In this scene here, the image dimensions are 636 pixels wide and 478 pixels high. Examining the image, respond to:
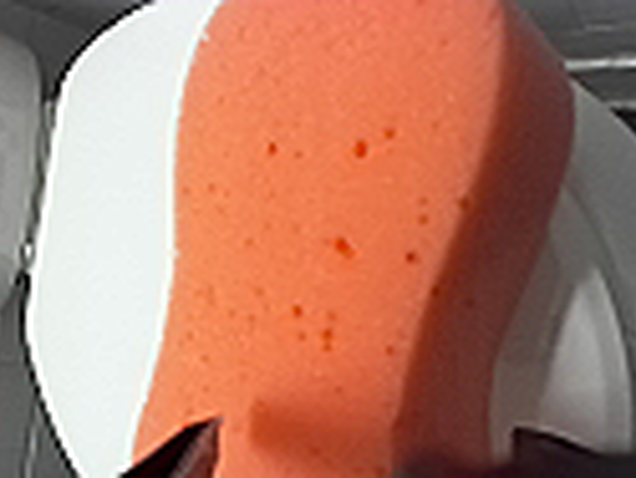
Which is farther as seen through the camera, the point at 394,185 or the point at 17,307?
the point at 17,307

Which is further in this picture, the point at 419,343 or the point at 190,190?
the point at 190,190

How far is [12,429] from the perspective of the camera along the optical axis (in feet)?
2.201

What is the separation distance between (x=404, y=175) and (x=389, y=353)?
0.040m

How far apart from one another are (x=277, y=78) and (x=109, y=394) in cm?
29.1

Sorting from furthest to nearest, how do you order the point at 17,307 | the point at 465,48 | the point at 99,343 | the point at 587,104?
the point at 17,307 → the point at 99,343 → the point at 587,104 → the point at 465,48

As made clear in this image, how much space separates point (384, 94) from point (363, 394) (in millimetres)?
70

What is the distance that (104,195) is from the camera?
34.0cm

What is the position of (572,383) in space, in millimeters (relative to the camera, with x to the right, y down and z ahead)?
(74, 43, 135)

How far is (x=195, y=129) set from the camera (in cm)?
14.8

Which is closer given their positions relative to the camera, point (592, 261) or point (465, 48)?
point (465, 48)

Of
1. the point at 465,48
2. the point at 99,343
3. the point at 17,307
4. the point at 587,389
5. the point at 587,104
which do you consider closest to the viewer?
the point at 465,48

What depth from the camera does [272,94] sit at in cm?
12.6

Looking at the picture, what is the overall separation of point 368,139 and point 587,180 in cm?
9.9

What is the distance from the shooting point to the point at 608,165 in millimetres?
169

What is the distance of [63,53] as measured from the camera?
61.4 cm

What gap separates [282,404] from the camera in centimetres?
11.8

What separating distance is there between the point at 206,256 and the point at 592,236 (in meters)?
0.125

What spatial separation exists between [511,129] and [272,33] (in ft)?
0.235

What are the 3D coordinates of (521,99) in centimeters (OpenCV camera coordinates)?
(4.3, -3.0, 9.8)

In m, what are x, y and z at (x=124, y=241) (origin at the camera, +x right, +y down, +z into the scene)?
(-0.146, 0.002, 0.324)

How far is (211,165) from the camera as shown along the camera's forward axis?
141 mm

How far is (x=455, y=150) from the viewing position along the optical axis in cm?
9.4
